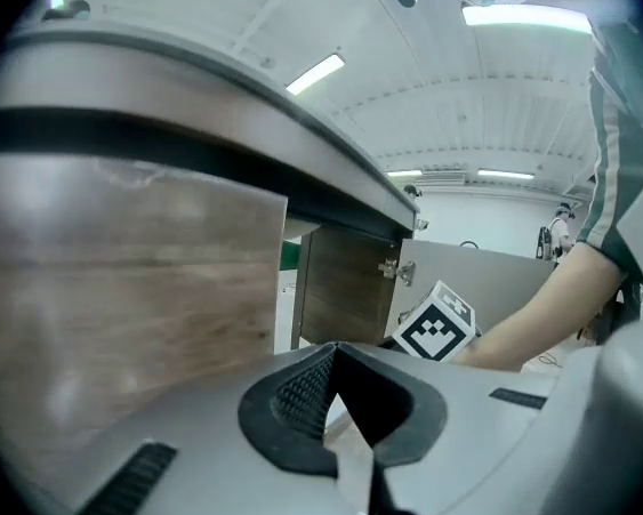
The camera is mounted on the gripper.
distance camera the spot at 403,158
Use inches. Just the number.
132.8
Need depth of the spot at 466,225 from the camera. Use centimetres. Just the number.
361.2
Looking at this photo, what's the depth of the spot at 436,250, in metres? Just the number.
0.363
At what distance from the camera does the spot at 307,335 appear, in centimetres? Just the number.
72.5
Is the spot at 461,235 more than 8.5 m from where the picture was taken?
no
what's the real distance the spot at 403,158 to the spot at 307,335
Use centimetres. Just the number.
419.9
